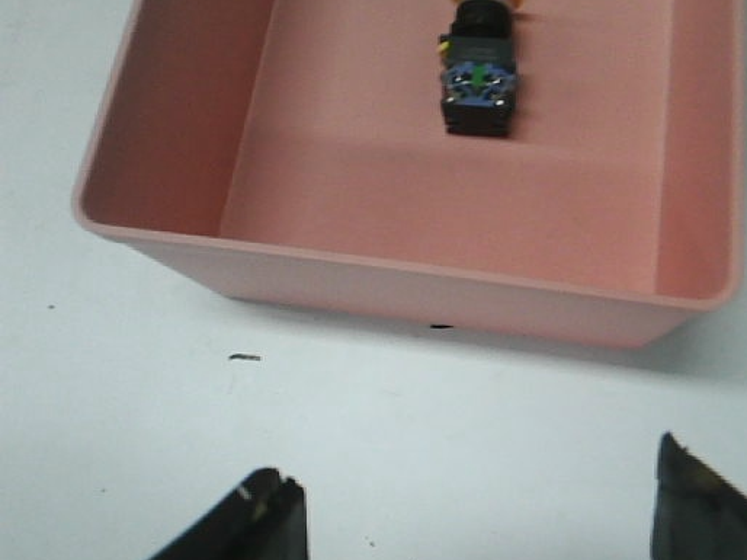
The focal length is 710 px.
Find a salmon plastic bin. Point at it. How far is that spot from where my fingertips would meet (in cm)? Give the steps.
Where the fingertips would meet: pixel (479, 515), depth ≈ 11.7 cm
Salmon plastic bin: pixel (272, 154), depth ≈ 38.0 cm
Forward = object depth − fingertip depth = 38.0 − 11.7 = 26.3 cm
Right of the fingertips ≈ -10.3 cm
Down from the fingertips ≈ -11.9 cm
Distance = √(forward² + right² + down²) = √(26.3² + (-10.3)² + (-11.9)²) = 30.6 cm
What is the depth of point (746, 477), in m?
0.332
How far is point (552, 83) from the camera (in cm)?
39.0
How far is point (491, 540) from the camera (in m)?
0.329
